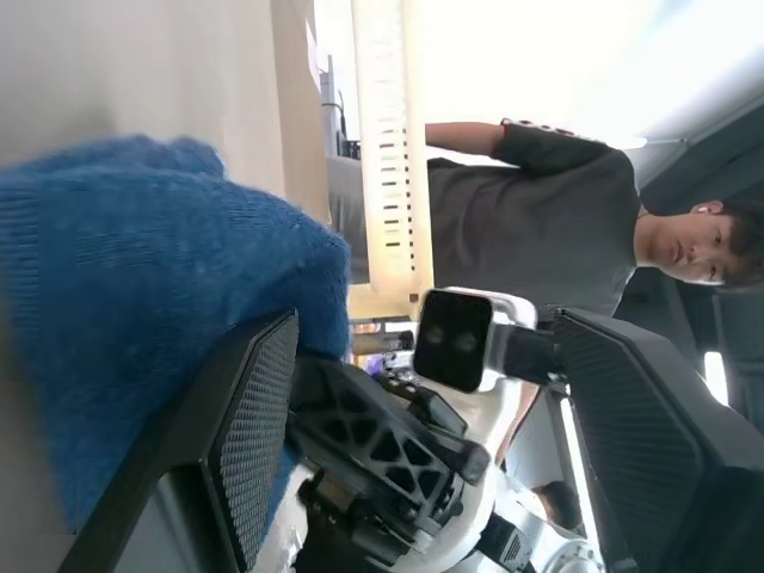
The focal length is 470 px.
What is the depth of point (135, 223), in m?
0.076
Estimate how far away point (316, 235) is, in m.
0.107
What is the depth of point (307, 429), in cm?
11.6
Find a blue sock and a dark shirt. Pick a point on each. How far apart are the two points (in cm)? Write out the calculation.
Blue sock: at (131, 299), depth ≈ 7.8 cm
Dark shirt: at (536, 215), depth ≈ 95.2 cm
Gap in the image plane ≈ 38.7 cm
Depth gap = 95.2 - 7.8 = 87.4 cm
Straight-line distance = √(gap in the image plane² + depth gap²) = √(38.7² + 87.4²) = 95.6 cm
